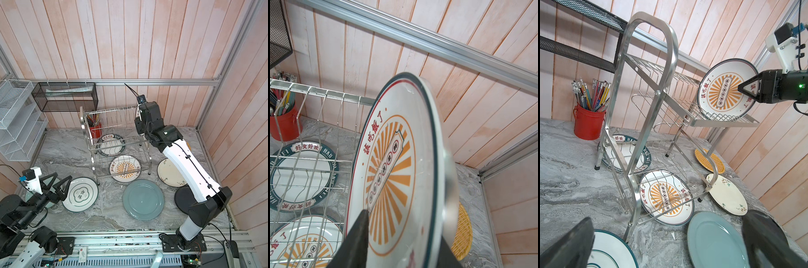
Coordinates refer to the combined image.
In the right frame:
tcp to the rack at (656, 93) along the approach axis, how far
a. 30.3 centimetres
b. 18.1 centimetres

b

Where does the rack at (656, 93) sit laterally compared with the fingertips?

left: 1.4 centimetres

